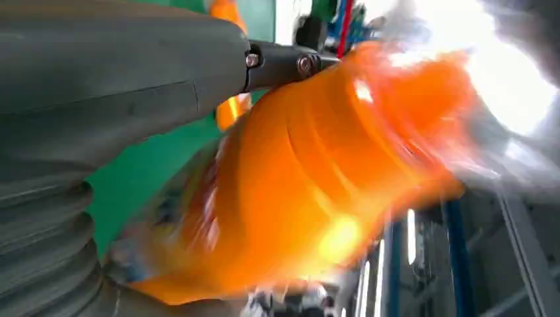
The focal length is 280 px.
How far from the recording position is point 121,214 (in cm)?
38.6

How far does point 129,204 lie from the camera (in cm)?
39.7

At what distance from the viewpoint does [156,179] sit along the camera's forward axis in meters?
0.445
